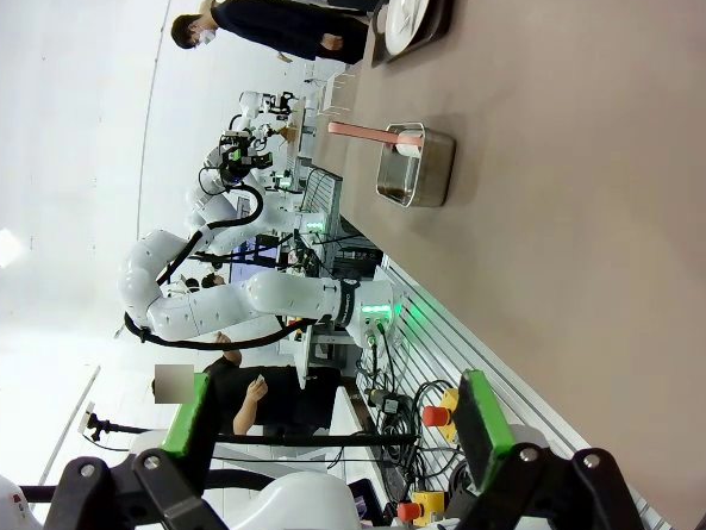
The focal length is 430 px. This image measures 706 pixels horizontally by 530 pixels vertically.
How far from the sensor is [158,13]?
11.582ft

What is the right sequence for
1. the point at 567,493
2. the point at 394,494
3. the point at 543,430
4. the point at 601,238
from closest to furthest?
the point at 567,493 → the point at 601,238 → the point at 543,430 → the point at 394,494

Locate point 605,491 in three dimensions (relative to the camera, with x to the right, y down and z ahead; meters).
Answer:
(0.058, 0.052, 0.077)

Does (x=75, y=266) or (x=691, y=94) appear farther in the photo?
(x=75, y=266)

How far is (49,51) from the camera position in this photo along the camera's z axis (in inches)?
130.53

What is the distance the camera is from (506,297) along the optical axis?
0.46 metres

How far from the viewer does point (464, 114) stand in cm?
58.7

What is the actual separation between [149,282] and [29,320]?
440.7 cm

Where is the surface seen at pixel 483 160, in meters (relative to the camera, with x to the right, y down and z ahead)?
(0.170, -0.136, 0.533)

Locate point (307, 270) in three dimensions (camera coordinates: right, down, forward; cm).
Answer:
(-25.9, 3.4, 246.2)

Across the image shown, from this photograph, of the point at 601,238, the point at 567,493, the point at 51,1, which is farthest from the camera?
the point at 51,1

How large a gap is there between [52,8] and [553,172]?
5.11 meters

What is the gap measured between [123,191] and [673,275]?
179.49 inches

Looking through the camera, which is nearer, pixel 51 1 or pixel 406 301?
pixel 406 301

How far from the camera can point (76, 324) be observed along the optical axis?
414.4 cm

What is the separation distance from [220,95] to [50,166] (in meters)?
1.97

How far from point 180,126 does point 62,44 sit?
169.1 cm

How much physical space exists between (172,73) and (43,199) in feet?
6.29

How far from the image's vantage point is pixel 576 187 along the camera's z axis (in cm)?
36.7

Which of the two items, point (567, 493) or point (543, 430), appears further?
point (543, 430)

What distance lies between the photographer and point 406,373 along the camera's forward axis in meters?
1.04

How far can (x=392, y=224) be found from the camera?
2.738 ft

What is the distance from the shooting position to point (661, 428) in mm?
244
